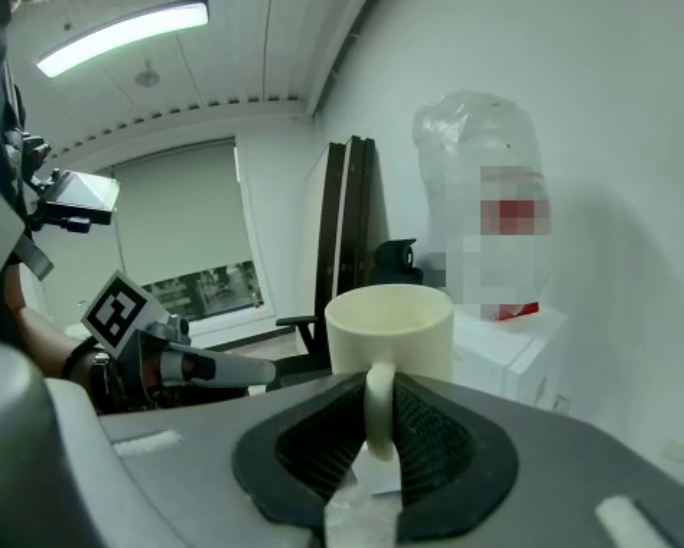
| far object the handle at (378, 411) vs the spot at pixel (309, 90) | The spot at pixel (309, 90). |
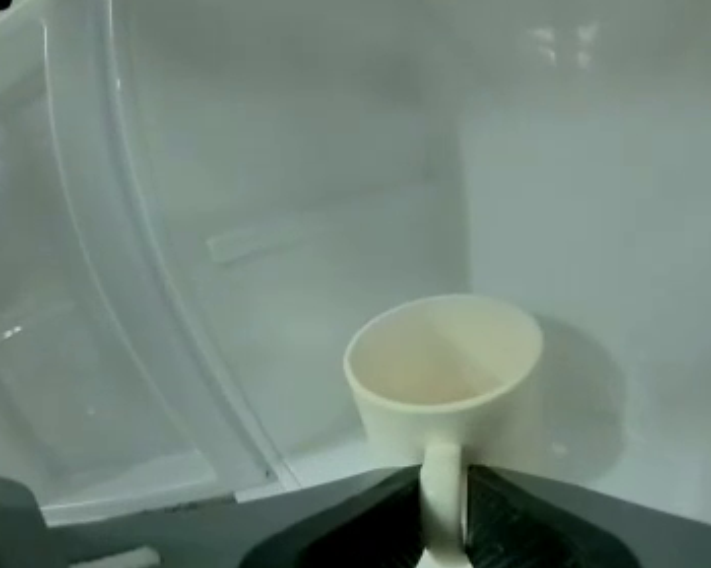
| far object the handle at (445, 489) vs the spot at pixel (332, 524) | The handle at (445, 489). |
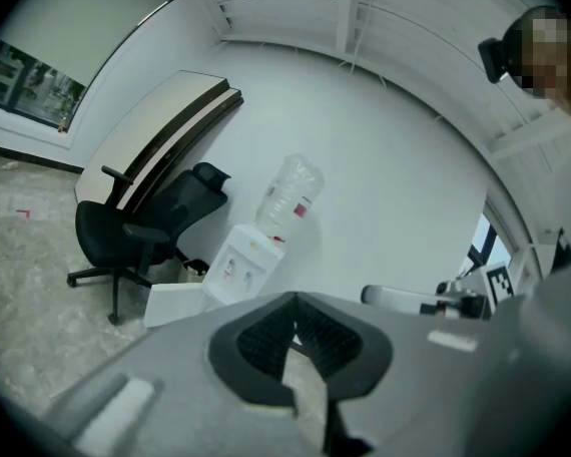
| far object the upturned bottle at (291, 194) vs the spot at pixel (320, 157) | The spot at pixel (320, 157). |
